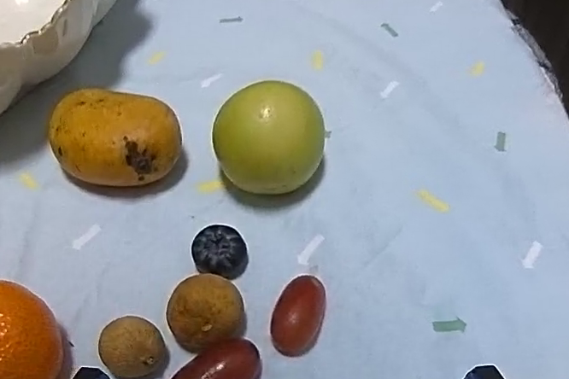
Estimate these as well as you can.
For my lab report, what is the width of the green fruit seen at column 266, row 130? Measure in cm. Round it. 5
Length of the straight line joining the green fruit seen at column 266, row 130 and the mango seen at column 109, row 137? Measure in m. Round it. 0.07
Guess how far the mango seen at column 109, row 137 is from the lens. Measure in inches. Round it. 8
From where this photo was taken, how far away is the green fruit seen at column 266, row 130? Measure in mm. 203
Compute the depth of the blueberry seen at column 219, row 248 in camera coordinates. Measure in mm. 200
